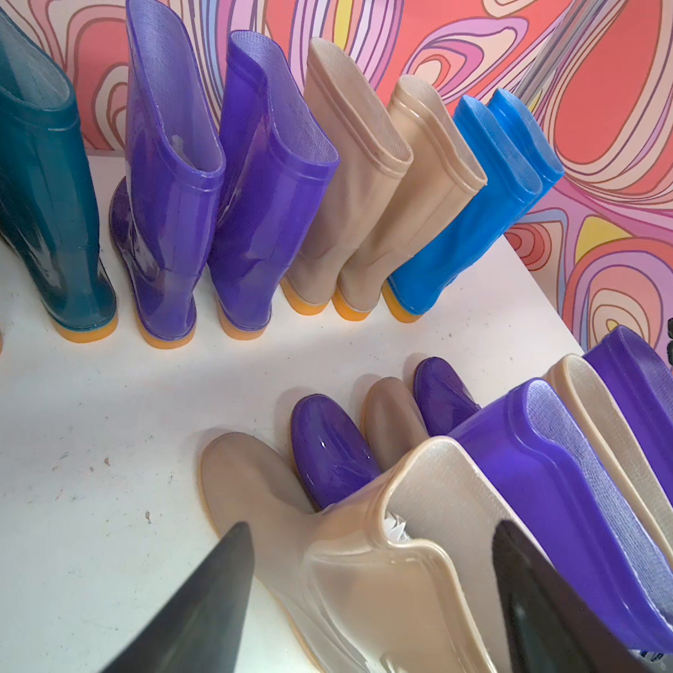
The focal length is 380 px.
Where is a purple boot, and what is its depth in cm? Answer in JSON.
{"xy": [282, 157], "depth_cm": 26.9}
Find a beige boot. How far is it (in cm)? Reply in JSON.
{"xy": [574, 379], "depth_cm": 27.8}
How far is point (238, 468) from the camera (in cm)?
35.6
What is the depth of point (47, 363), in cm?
37.7
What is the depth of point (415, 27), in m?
0.633
